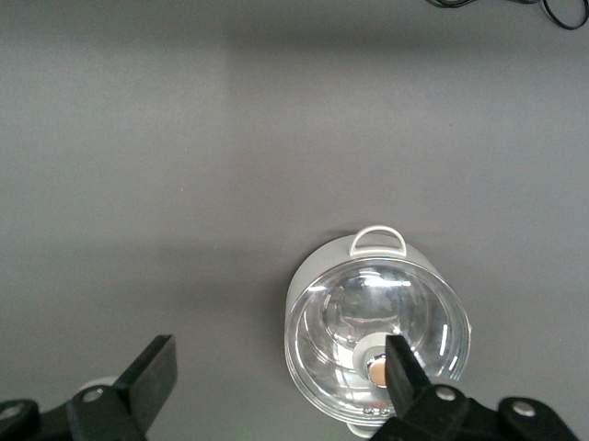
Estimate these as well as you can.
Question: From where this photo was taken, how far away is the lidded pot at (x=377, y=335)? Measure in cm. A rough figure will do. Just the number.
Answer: 42

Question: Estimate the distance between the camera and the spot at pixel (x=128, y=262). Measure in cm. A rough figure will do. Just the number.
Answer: 58

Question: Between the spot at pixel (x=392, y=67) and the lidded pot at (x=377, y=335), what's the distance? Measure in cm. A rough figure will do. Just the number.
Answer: 38

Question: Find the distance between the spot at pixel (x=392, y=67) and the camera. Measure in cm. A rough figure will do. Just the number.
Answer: 52

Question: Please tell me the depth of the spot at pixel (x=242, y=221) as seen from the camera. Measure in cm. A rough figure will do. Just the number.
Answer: 57

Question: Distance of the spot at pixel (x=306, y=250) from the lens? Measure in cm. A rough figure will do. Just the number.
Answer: 58

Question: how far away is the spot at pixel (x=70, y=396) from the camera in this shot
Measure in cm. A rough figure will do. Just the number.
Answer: 63

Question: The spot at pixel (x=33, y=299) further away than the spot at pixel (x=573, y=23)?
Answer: Yes.

